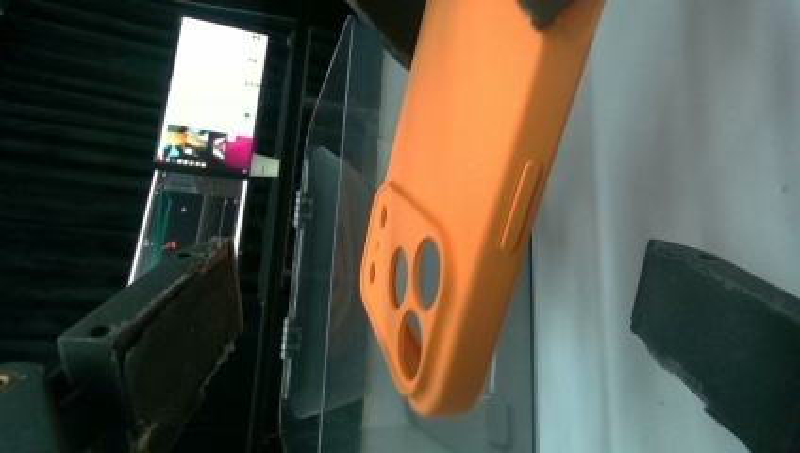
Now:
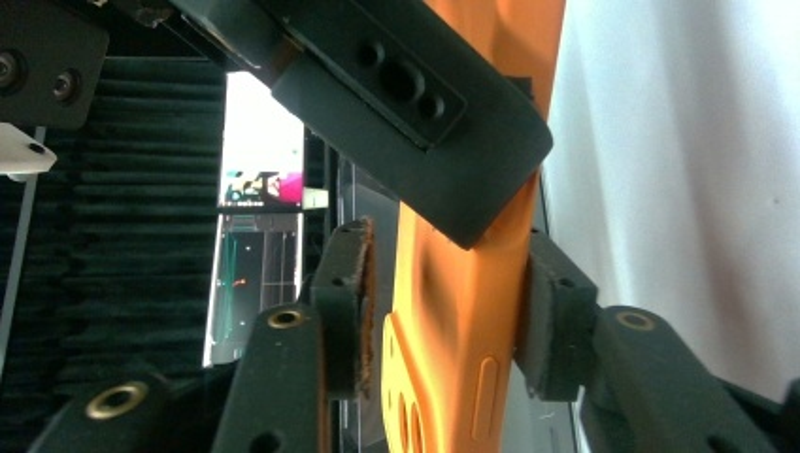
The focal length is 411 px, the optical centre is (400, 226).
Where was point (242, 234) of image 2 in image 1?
[178, 195]
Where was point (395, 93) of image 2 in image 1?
moved
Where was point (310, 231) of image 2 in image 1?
[253, 200]
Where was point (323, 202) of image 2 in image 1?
[273, 172]
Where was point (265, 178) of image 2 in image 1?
[211, 138]
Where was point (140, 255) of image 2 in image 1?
[55, 203]
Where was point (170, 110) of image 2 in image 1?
[110, 48]
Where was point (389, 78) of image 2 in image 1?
moved
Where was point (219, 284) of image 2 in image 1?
[147, 244]
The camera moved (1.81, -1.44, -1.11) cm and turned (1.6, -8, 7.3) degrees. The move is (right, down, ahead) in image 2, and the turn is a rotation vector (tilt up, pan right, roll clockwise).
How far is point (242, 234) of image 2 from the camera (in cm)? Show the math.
Match in image 1: (178, 195)
Lens distortion: small
Without the rotation = (178, 195) rotated by (-1.6, 8, -7.3) degrees = (246, 231)
Shift in x = 246 - 242 = 4 px, too small to triangulate
Estimated depth ~ 173.5 cm
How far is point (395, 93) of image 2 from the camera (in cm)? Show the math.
Match in image 1: it moved, so can't triangulate
Estimated depth ~ 4.9 cm
